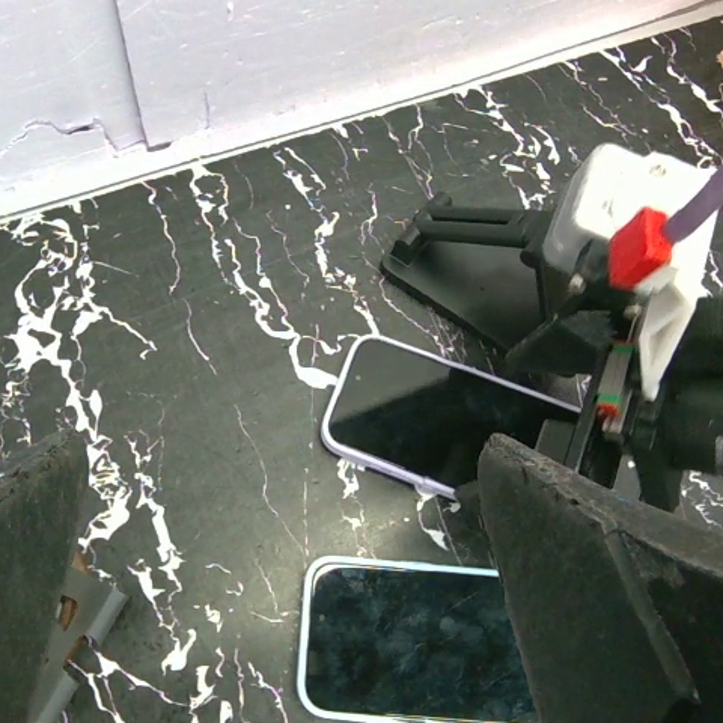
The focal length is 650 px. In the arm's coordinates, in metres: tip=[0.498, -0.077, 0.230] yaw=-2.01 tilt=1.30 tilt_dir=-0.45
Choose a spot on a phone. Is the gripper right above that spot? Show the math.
Phone: at (417, 410)
Going straight down, the gripper lands at: (265, 568)
Offset right in the image ≈ 0.085 m
Offset up in the image ≈ 0.086 m
Image right, in the arm's axes = (cos(yaw), sin(yaw)) = (cos(-2.01), sin(-2.01)) = (-0.425, -0.905)
Image up, in the arm's axes = (-sin(yaw), cos(yaw)) = (0.905, -0.425)
Move = offset right * image right + offset up * image up = 0.085 * (-0.425, -0.905) + 0.086 * (0.905, -0.425) = (0.042, -0.113) m
Target = tip + move = (0.498, -0.077) + (0.042, -0.113) = (0.540, -0.190) m
Length of the move = sqrt(0.042^2 + (-0.113)^2) = 0.121 m
Lined up (within 0.02 m)? 0.121 >= 0.02, so no
